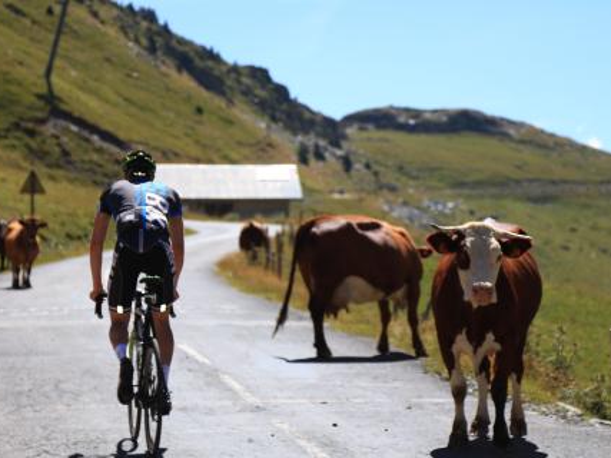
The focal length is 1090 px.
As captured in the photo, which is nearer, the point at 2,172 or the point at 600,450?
the point at 600,450

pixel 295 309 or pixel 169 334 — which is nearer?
pixel 169 334

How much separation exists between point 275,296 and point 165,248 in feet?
64.2

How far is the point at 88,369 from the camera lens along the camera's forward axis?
13791mm

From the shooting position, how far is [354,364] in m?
15.2

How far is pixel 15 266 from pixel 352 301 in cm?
1518

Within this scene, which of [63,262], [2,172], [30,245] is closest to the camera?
[30,245]

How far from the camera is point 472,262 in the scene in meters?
9.06

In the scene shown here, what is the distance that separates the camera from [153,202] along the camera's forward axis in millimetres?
8692

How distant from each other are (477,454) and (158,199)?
3415 millimetres

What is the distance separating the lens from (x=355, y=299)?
53.6 feet

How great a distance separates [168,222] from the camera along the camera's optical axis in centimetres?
882

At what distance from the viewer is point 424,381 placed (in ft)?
44.7

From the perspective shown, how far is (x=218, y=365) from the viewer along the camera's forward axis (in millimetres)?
14554

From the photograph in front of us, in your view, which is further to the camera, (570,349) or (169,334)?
(570,349)

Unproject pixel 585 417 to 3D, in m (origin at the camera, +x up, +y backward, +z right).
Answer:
(-2.02, -11.60, 3.01)

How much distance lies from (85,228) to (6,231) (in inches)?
796

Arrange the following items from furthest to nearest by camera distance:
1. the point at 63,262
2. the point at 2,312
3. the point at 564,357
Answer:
the point at 63,262, the point at 2,312, the point at 564,357

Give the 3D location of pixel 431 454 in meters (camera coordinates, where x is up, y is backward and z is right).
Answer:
(-1.89, -9.12, 1.06)

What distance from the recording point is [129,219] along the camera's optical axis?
27.7 feet

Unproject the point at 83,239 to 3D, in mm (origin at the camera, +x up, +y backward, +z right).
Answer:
(-496, -50825, -10240)

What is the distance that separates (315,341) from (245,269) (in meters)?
22.0

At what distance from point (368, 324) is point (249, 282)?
11323 millimetres
